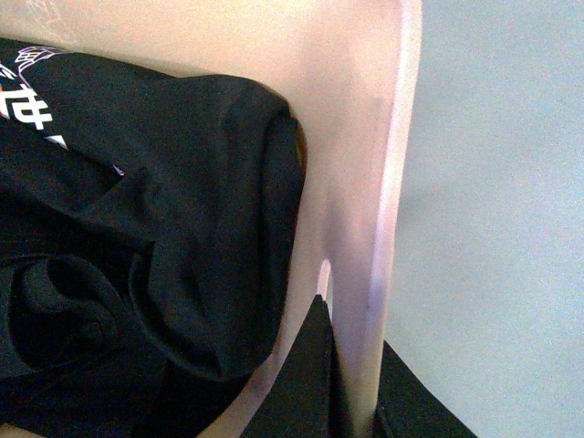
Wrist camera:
How much distance separates the camera from the surface at (279, 91)?
18.8 centimeters.
Could you check which is nearer to the camera, the spot at (388, 182) or the hamper at (138, 229)?
The spot at (388, 182).
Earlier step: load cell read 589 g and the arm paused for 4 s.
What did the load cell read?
The load cell read 589 g.
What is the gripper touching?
The pinkish container's rim
Let me check the distance from the spot at (388, 182) to the hamper at (138, 229).
18.8 centimeters.
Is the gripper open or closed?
Mostly closed
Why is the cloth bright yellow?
The cloth isn't bright yellow; it is black with some white print.
Say the depth of the surface at (96, 209).
21.4 centimeters.
